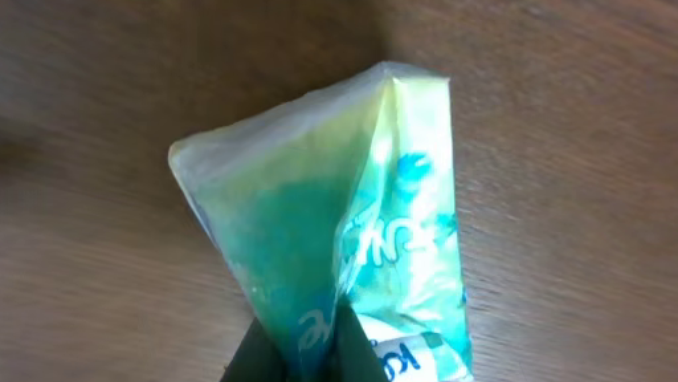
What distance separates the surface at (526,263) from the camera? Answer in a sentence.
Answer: The camera is separated from the surface at (526,263) by 12.5 cm.
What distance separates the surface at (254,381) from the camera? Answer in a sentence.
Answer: The surface at (254,381) is at a depth of 6.3 cm.
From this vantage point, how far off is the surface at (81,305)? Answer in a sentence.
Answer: Along the camera's viewing axis, the surface at (81,305) is 10.4 cm out.
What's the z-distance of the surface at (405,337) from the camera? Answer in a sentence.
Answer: The surface at (405,337) sits 9.8 cm from the camera.
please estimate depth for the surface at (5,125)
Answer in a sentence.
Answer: The z-distance from the camera to the surface at (5,125) is 8.7 cm.
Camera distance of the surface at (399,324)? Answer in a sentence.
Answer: Looking through the camera, the surface at (399,324) is about 9.7 cm away.
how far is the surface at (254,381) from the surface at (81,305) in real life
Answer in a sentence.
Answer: Between the surface at (81,305) and the surface at (254,381), the distance is 6.7 cm.
